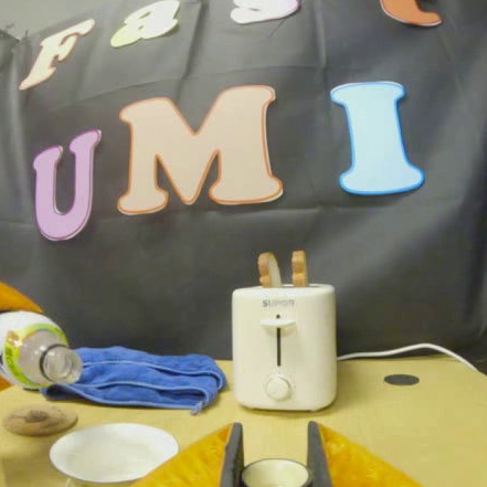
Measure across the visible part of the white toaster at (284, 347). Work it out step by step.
True size ≈ 12.9 cm
Endpoints: (233, 347), (335, 347)
Size in pixels = 335 − 233 = 102 px
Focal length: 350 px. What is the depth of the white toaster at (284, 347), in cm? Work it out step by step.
Depth = focal length × true size / size in pixels = 350 × 12.9 / 102 = 44.3 cm
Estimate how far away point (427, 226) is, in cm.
64.6
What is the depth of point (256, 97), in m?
0.754
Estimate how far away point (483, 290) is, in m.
0.616
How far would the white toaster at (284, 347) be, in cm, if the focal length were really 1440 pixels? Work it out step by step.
Depth = focal length × true size / size in pixels = 1440 × 12.9 / 102 = 182.1 cm
